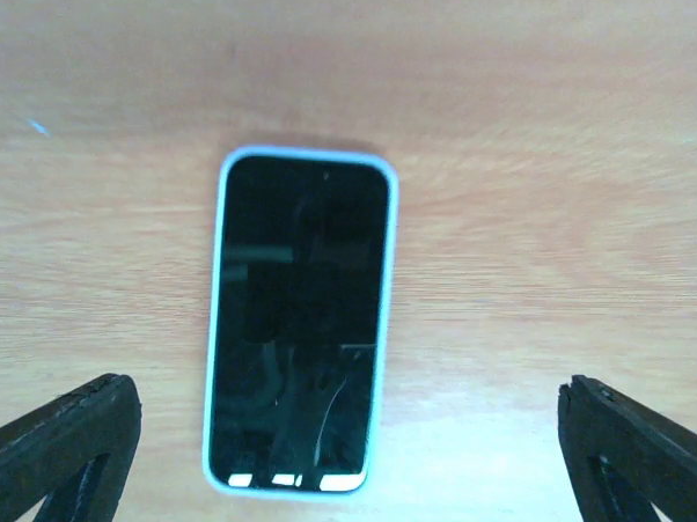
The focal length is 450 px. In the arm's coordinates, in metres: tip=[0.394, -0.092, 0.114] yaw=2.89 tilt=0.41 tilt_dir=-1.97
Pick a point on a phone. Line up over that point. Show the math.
Phone: pixel (305, 247)
Where the gripper would land: (335, 308)
Offset right in the picture ≈ -0.013 m
Offset up in the picture ≈ 0.027 m
Picture right, in the arm's axes = (cos(yaw), sin(yaw)) = (cos(2.89), sin(2.89)) = (-0.969, 0.249)
Picture up, in the arm's axes = (-sin(yaw), cos(yaw)) = (-0.249, -0.969)
Move = offset right · picture right + offset up · picture up = -0.013 · (-0.969, 0.249) + 0.027 · (-0.249, -0.969) = (0.006, -0.029) m
New position = tip + move = (0.394, -0.092) + (0.006, -0.029) = (0.400, -0.121) m
Length of the move = √(0.006² + (-0.029)²) = 0.030 m
Lined up before the move (within 0.02 m)? 0.030 ≥ 0.02, so no
